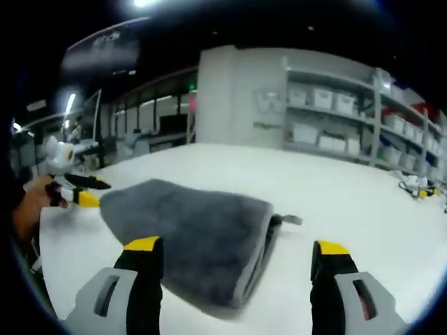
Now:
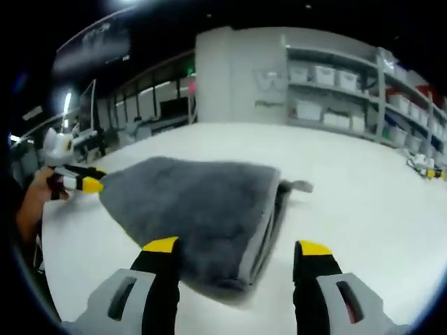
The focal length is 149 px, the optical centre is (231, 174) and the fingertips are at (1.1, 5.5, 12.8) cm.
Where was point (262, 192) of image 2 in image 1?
[255, 226]
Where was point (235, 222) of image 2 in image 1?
[231, 253]
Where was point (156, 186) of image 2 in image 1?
[157, 212]
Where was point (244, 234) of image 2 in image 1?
[239, 263]
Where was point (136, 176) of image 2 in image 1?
[137, 199]
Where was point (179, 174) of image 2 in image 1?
[179, 201]
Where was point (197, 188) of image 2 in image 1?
[196, 217]
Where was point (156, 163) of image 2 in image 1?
[156, 187]
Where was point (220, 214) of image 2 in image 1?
[218, 244]
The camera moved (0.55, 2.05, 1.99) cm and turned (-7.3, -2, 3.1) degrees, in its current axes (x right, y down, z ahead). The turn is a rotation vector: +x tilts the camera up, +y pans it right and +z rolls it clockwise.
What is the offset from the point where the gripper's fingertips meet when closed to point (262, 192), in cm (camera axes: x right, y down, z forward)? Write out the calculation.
In image 1: (255, 226)
Lens distortion: too large to triangulate
Depth by eye ~ 16.2 cm
Right of the camera = (x - centre x) * depth / focal length = (262 - 231) * 16.2 / 149 = 3.4 cm
Down from the camera = (y - centre y) * depth / focal length = (192 - 174) * 16.2 / 149 = 2.0 cm
Offset = (right, down, depth) - fingertips = (3.4, 2.0, 16.2) - (1.1, 5.5, 12.8) = (2.3, -3.5, 3.4) cm
Between the fingers? no
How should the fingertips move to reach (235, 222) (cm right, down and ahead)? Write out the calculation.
In image 1: (231, 253)
Lens distortion: small
Without the rotation = (231, 253) rotated by (7.3, 2, -3.1) degrees = (240, 230)
Disparity in y = 230 - 222 = 8 px, too small to triangulate
Depth by eye ~ 13.4 cm
Right of the camera ~ 0.4 cm
Down from the camera ~ 4.6 cm
Offset = (right, down, depth) - fingertips = (0.4, 4.6, 13.4) - (1.1, 5.5, 12.8) = (-0.7, -0.9, 0.6) cm
Between the fingers? maybe
